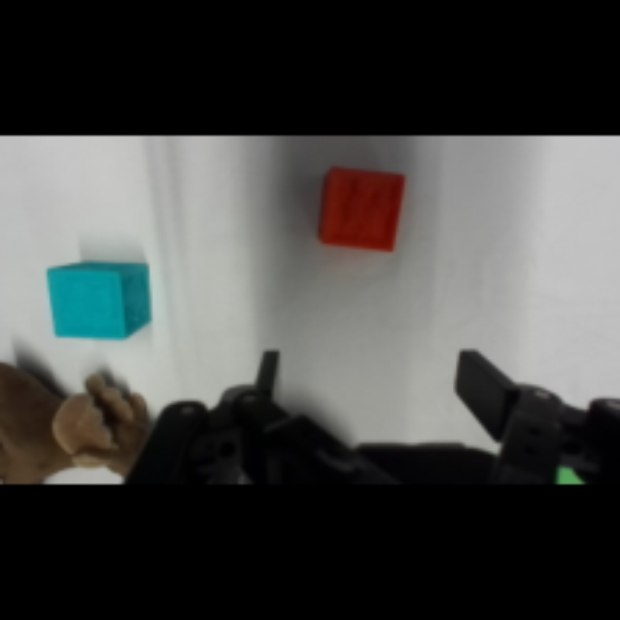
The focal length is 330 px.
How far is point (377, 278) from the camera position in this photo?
1.023ft

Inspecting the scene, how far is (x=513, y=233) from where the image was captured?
0.304 metres

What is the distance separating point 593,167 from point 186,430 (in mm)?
379

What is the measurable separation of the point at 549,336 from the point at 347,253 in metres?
0.215

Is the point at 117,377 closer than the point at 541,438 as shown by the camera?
No

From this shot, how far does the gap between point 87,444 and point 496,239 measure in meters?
0.406

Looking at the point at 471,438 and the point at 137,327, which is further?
the point at 471,438

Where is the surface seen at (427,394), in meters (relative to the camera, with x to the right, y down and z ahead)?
(0.118, 0.082, 0.340)

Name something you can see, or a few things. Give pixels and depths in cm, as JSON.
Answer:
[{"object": "red cube", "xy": [361, 208], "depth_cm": 24.9}, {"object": "cyan cube", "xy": [98, 300], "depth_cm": 26.4}]

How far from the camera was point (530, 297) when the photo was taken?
0.317m

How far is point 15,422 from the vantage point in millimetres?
294

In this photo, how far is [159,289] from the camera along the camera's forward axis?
0.312 m

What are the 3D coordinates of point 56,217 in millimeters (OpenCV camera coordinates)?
(-226, -86, 297)

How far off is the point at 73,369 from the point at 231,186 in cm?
23.8

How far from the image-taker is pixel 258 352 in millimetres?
328

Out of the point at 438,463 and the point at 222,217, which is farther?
the point at 222,217

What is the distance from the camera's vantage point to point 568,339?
0.327m

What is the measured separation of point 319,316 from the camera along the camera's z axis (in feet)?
1.050
